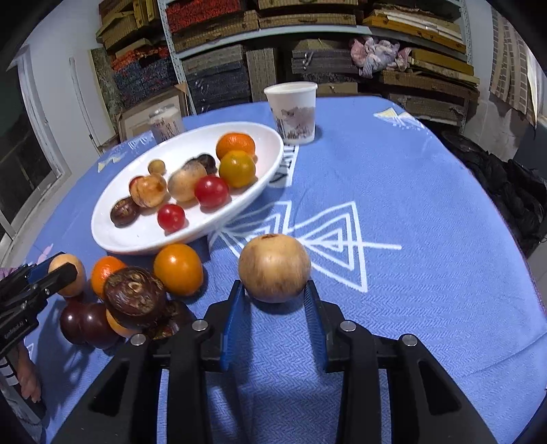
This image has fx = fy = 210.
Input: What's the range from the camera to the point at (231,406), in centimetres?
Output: About 9.0 centimetres.
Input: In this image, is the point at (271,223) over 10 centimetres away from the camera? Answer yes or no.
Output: Yes.
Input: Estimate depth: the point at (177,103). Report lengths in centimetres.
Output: About 101.9 centimetres.
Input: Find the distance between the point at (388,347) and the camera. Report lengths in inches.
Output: About 2.5 inches.
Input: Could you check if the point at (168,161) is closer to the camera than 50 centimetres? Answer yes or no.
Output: Yes.
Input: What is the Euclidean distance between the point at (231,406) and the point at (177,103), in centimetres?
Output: About 142.2 centimetres.
